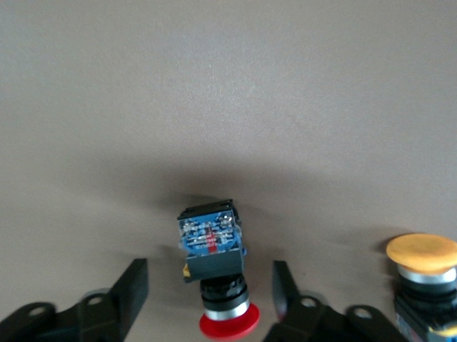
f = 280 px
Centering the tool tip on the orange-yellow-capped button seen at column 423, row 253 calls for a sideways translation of 12.6 cm to the right.
